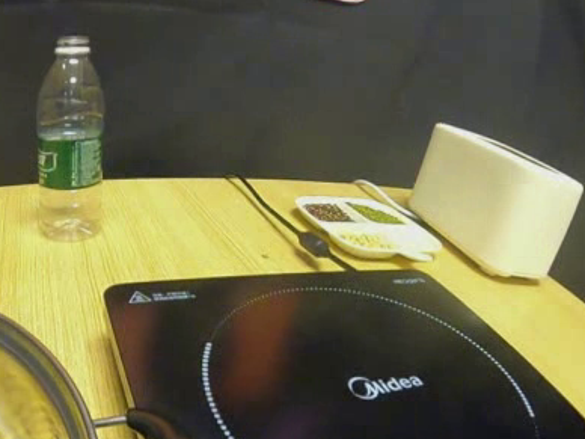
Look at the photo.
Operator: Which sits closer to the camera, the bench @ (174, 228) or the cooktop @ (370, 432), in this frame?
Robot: The cooktop.
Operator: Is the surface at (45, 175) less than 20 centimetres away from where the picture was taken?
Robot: No.
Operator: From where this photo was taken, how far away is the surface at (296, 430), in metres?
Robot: Roughly 0.192 metres.
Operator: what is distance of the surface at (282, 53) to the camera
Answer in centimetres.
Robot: Roughly 72.8 centimetres.
